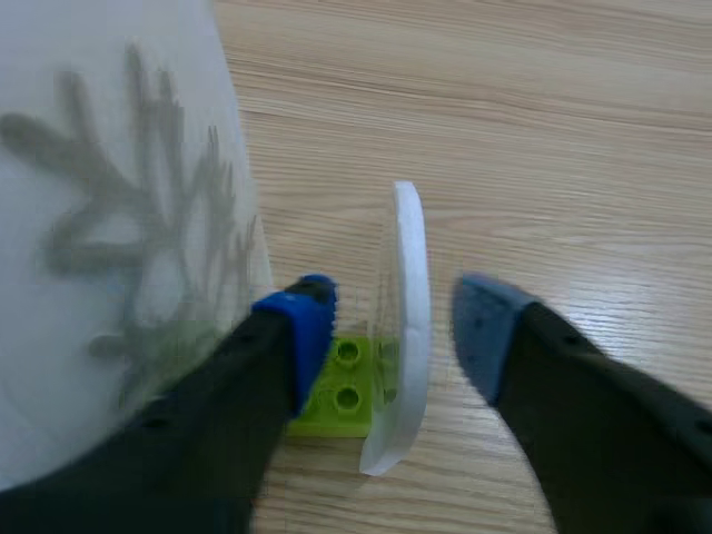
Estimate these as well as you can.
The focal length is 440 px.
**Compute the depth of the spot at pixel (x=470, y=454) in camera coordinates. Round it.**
Approx. 16 centimeters.

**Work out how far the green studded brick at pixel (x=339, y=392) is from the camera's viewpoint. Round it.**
Approx. 15 centimeters.

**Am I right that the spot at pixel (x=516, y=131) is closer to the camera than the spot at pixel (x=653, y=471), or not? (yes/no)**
No.

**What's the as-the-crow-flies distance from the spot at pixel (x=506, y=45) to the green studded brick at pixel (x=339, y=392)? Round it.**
Approx. 27 centimeters.

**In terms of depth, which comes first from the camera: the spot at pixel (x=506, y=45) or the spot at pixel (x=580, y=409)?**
The spot at pixel (x=580, y=409).

